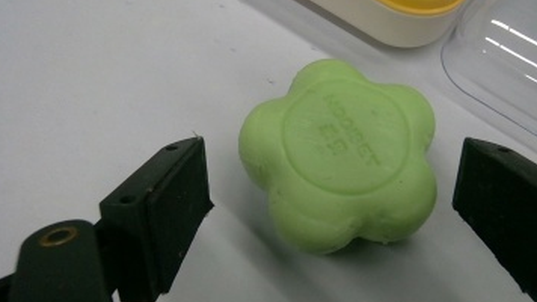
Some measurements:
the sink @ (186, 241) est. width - Can't see any sink.
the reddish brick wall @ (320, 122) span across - Not found.
green flower-shaped soap visible - Y.
